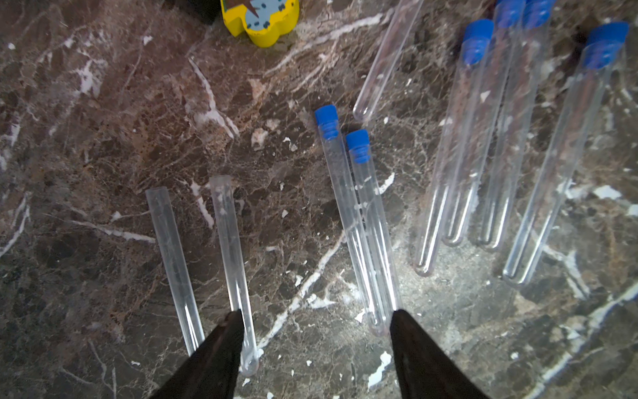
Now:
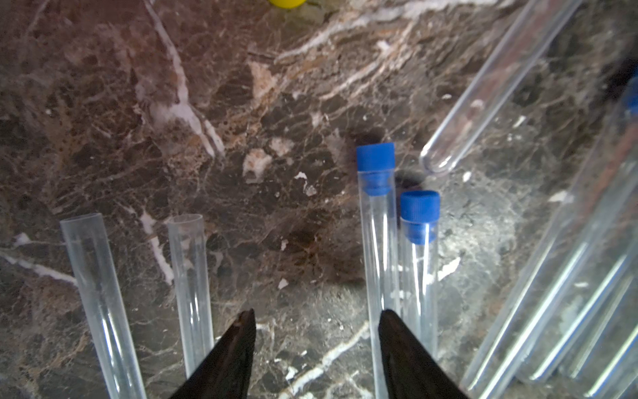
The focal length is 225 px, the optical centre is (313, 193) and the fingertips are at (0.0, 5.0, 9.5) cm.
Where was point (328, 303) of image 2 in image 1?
[316, 221]
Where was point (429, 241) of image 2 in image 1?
[368, 160]
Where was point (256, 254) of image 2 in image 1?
[265, 196]
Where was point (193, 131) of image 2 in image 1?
[220, 125]
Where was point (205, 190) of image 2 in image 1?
[230, 160]
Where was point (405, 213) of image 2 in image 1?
[349, 145]
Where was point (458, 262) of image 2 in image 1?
[393, 176]
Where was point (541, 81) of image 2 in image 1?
[415, 57]
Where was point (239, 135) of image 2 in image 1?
[247, 122]
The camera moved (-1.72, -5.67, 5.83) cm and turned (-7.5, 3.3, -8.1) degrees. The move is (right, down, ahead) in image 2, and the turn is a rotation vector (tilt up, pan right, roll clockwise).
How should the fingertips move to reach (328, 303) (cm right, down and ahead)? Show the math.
In image 1: (316, 221)
Lens distortion: small
Corrected for the turn = (316, 221) rotated by (7.5, -3.3, 8.1) degrees = (301, 191)
Parallax in y = 191 - 303 = -112 px
Pixels from centre = 191 - 193 = -2 px
Depth = (focal length · move down - pixels from centre · move ahead) / parallax = (225 · (-5.67) - (-2) · 5.83) / (-112) = (-1275.75 - (-11.66)) / (-112) = -1264.09 / (-112) = 11.3 cm
Right of the camera ≈ 0.8 cm
Down from the camera ≈ 5.2 cm
From the fingertips = (right, down, depth) - fingertips = (0.8, 5.2, 11.3) - (0.0, 5.0, 9.5) = (0.8, 0.2, 1.8) cm
Is that point where the fingertips would close? no
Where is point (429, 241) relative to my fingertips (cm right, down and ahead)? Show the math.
In image 1: (368, 160)
Lens distortion: small
Corrected for the turn = (368, 160) rotated by (7.5, -3.3, 8.1) degrees = (362, 137)
Parallax in y = 137 - 241 = -104 px
Pixels from centre = 137 - 193 = -56 px
Depth = (focal length · move down - pixels from centre · move ahead) / parallax = (225 · (-5.67) - (-56) · 5.83) / (-104) = (-1275.75 - (-326.48)) / (-104) = -949.27 / (-104) = 9.1 cm
Right of the camera ≈ 4.7 cm
Down from the camera ≈ 1.8 cm
From the fingertips = (right, down, depth) - fingertips = (4.7, 1.8, 9.1) - (0.0, 5.0, 9.5) = (4.7, -3.2, -0.4) cm
Is that point where the fingertips would close? no
